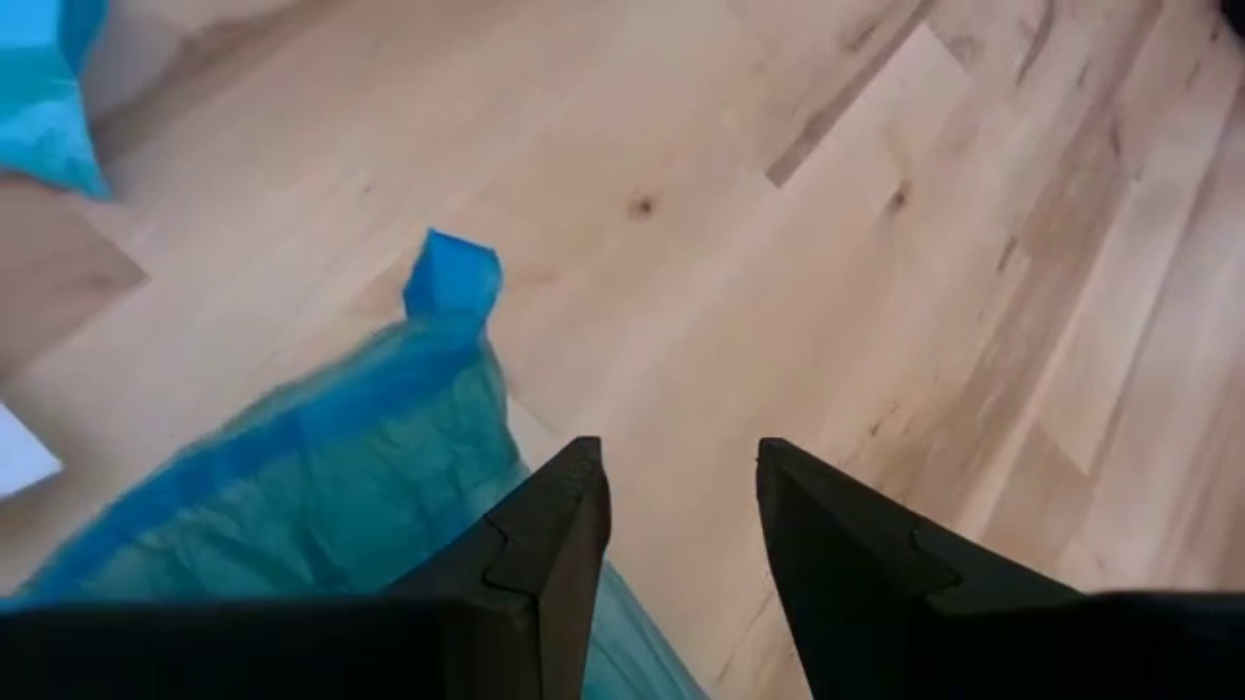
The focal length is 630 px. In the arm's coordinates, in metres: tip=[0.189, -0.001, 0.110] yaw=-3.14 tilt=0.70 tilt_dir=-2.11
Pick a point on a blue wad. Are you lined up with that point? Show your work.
Blue wad: at (304, 504)
Going straight down, the gripper lands at: (519, 486)
Gap right in the image ≈ -0.061 m
Gap up in the image ≈ -0.007 m
Image right, in the arm's axes = (cos(yaw), sin(yaw)) = (cos(-3.14), sin(-3.14)) = (-1.000, -0.002)
Image up, in the arm's axes = (-sin(yaw), cos(yaw)) = (0.002, -1.000)
Move = gap right * image right + gap up * image up = -0.061 * (-1.000, -0.002) + (-0.007) * (0.002, -1.000) = (0.061, 0.007) m
Target = tip + move = (0.189, -0.001) + (0.061, 0.007) = (0.250, 0.006) m
Length of the move = sqrt(0.061^2 + 0.007^2) = 0.061 m
Lined up (within 0.02 m)? 0.061 >= 0.02, so no
